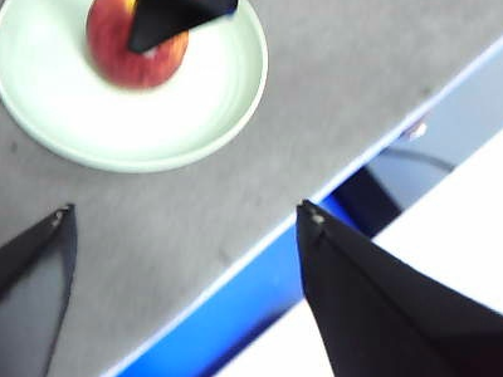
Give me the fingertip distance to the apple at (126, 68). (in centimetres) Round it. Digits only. 27
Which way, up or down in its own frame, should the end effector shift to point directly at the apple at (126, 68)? down
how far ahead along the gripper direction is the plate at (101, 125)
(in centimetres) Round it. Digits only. 26
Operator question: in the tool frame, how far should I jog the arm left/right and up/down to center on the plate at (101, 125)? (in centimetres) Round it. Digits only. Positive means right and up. (-6, -8)
